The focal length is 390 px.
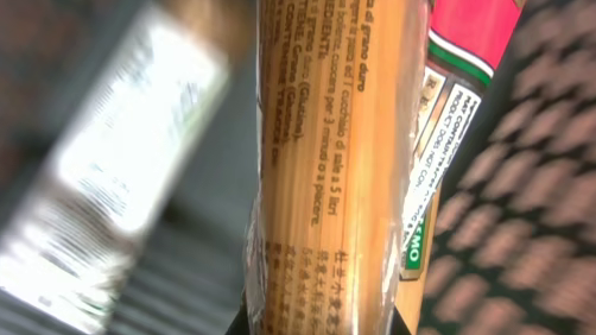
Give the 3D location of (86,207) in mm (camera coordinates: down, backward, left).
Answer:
(22, -214, 117)

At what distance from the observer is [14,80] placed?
0.600 ft

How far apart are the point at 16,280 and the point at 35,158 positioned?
75 millimetres

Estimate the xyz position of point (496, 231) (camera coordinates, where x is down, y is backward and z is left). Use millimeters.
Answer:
(34, -203, -107)

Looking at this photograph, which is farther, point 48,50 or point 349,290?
point 48,50

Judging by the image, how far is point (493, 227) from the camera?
206 millimetres

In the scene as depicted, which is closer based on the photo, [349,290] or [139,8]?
[349,290]

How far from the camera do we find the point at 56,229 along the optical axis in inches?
8.60

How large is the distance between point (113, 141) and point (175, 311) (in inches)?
4.90

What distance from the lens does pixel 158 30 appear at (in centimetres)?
19.4

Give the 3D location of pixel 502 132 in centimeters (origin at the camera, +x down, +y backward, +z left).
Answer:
(-2.1, -23.4, -12.5)

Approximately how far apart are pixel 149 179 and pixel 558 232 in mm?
203

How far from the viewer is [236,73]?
0.773ft

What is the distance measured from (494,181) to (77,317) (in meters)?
0.265

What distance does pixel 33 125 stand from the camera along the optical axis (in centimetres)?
21.3

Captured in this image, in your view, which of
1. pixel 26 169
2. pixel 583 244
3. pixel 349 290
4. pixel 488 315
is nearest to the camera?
pixel 349 290

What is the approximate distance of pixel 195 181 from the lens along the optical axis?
246mm

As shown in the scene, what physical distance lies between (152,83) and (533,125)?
0.208 meters

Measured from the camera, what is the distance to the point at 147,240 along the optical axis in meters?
0.248

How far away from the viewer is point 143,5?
212 millimetres

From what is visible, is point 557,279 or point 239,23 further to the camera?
point 239,23

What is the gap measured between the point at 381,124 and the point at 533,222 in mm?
170

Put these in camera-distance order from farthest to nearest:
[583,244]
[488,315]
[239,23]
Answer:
[239,23]
[488,315]
[583,244]
